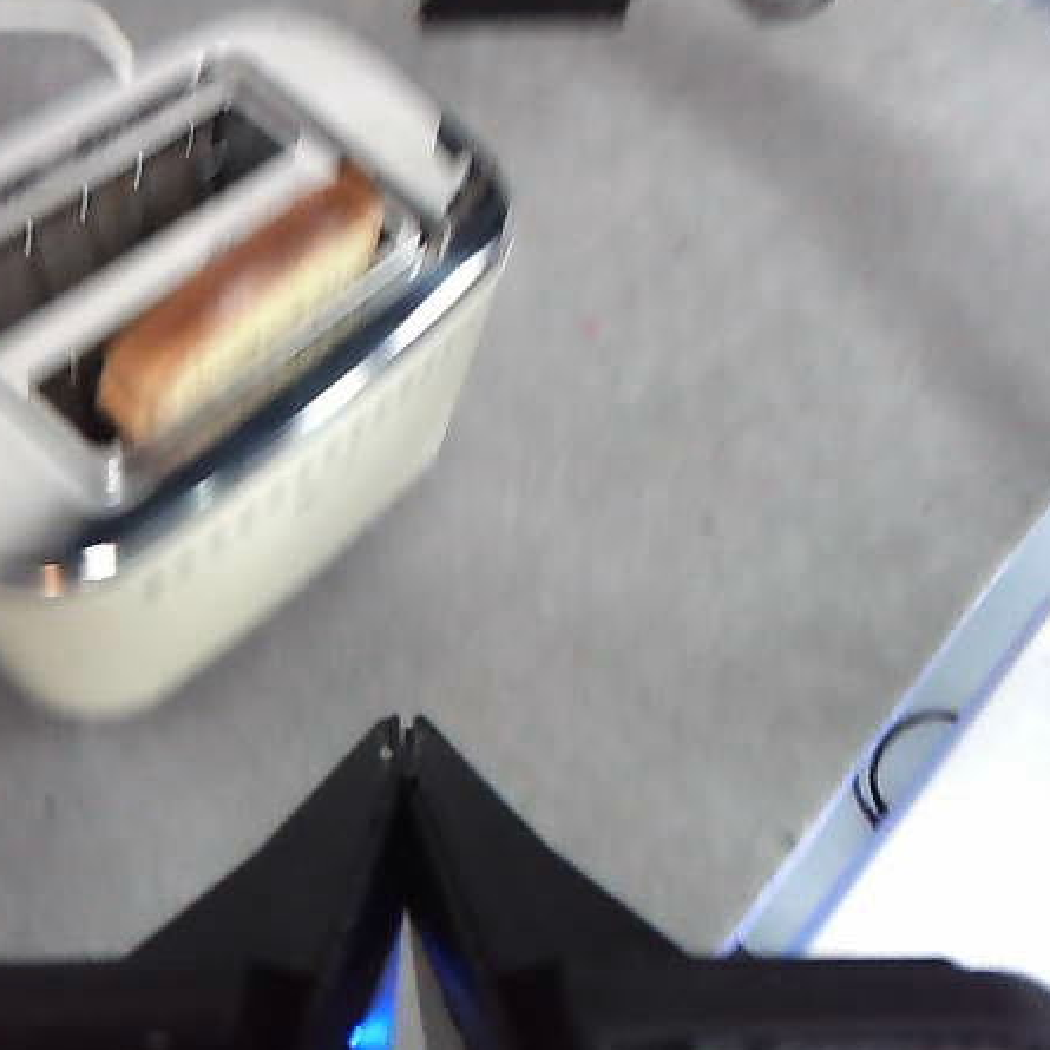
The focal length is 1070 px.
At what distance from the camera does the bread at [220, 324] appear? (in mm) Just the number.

341

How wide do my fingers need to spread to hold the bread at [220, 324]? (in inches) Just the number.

1.4

